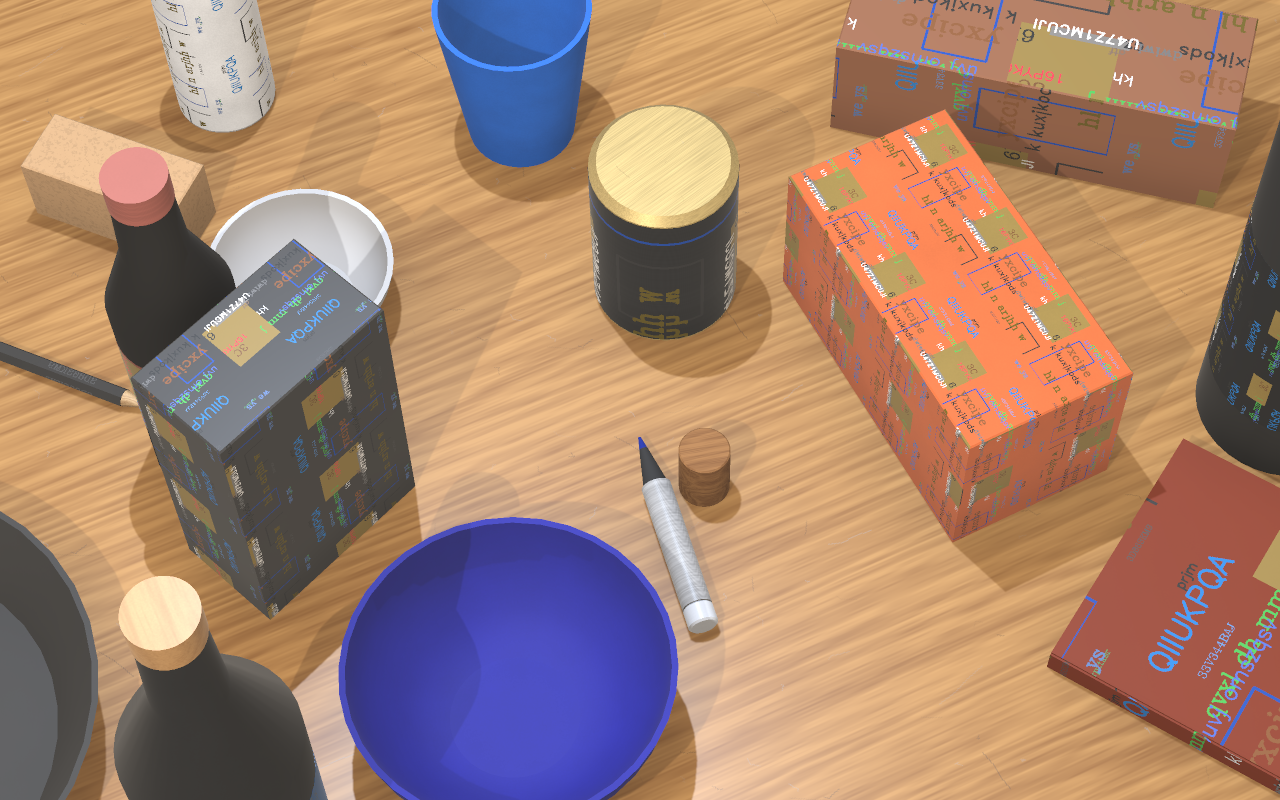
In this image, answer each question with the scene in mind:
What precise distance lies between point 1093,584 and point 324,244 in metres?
0.435

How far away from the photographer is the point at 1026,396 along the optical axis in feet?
4.069

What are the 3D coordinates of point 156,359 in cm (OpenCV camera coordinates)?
(-21.4, -1.8, 117.6)

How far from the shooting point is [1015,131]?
1.397 m

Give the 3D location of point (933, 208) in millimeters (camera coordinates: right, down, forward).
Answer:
(143, -93, 1296)

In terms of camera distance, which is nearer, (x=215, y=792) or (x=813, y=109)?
(x=215, y=792)

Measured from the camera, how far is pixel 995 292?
1270 mm

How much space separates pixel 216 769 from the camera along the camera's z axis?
1021mm

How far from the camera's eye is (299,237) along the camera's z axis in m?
1.392

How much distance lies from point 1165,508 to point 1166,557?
2.7 centimetres

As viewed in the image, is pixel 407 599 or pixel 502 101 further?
pixel 502 101

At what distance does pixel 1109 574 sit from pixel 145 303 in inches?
18.69

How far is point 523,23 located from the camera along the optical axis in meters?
1.418

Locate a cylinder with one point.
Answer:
(704, 467)

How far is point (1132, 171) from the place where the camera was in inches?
55.07

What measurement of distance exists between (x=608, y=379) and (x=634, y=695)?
0.187m

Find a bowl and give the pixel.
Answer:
(508,666)

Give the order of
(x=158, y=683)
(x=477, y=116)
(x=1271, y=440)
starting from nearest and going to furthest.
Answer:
(x=158, y=683)
(x=1271, y=440)
(x=477, y=116)

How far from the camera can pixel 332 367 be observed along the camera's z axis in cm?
118.3
